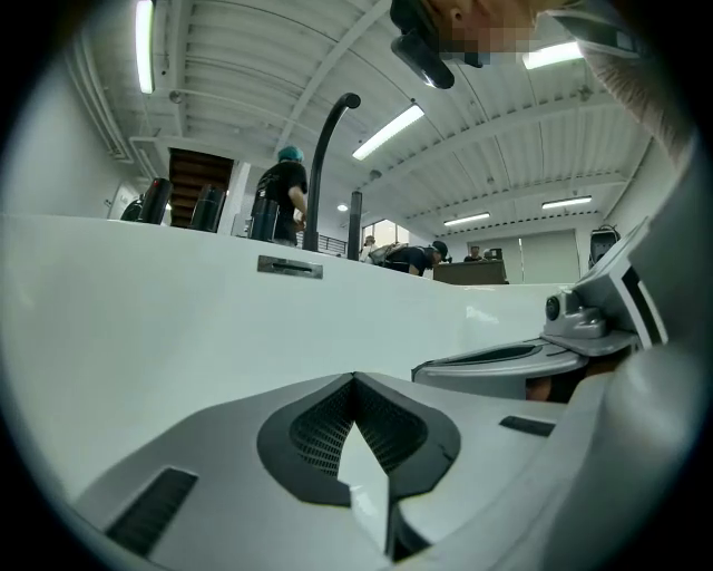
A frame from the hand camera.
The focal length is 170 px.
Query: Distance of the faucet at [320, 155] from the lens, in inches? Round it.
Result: Looks like 12 inches.
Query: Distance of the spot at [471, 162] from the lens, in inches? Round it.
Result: Looks like 86 inches.
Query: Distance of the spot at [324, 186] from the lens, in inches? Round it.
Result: Looks like 130 inches.
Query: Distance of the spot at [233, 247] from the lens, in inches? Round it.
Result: Looks like 9 inches.
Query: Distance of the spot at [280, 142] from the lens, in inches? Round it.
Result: Looks like 77 inches.
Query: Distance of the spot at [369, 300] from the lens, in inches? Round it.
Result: Looks like 15 inches.
